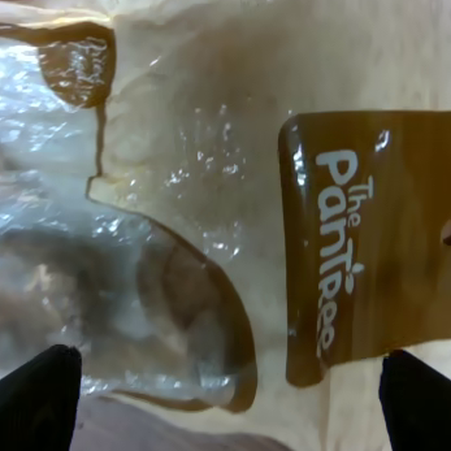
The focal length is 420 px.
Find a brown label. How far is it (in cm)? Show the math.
Location: (382, 167)
Endpoints: (382, 112), (382, 354)
Apparent span = 354 − 112 = 242 px
True span ≈ 6.7 cm
Depth = focal length × true span ÷ apparent span = 420 × 6.7 ÷ 242 = 11.6 cm
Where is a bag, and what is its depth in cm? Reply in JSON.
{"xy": [255, 113], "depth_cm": 10.5}
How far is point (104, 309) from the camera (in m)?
0.11
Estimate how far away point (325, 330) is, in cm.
11.2
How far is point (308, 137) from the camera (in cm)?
10.4
